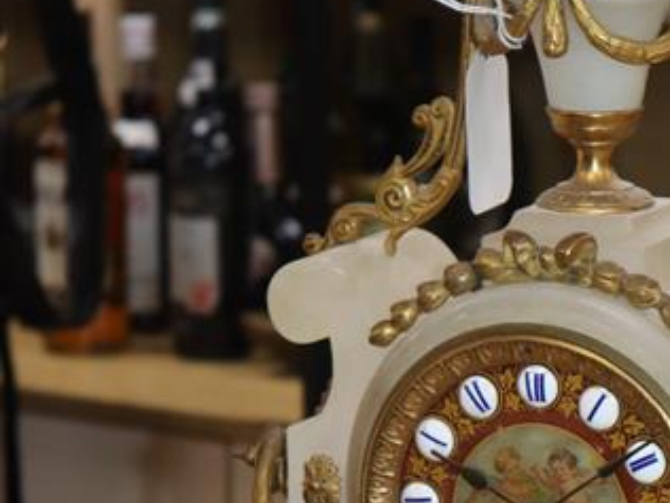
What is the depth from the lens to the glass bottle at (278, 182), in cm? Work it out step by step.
Edge pixels: (256, 81), (262, 309)
Physical size across the line of sight ≈ 24.7 cm
Apparent size = √((262 - 256)² + (309 - 81)²) = 228 px
Focal length ≈ 2770 px
Depth = focal length × physical size / apparent size = 2770 × 24.7 / 228 = 300.1 cm
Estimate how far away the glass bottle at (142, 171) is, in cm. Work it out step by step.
Edge pixels: (132, 12), (146, 332)
Physical size across the line of sight ≈ 34.8 cm
Apparent size = √((146 - 132)² + (332 - 12)²) = 320 px
Depth = focal length × physical size / apparent size = 2770 × 34.8 / 320 = 301.2 cm
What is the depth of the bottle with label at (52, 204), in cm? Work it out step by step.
Edge pixels: (51, 105), (51, 303)
Physical size across the line of sight ≈ 21.3 cm
Apparent size = 303 - 105 = 198 px
Depth = focal length × physical size / apparent size = 2770 × 21.3 / 198 = 298.0 cm
